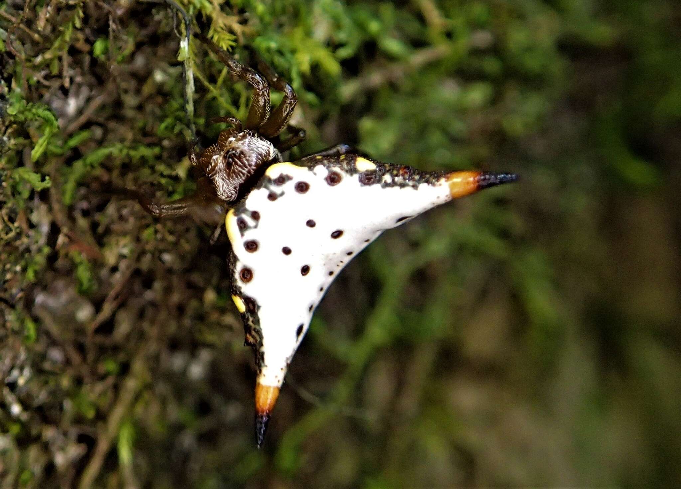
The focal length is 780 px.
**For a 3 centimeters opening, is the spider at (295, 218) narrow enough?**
yes

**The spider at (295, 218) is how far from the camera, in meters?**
0.029

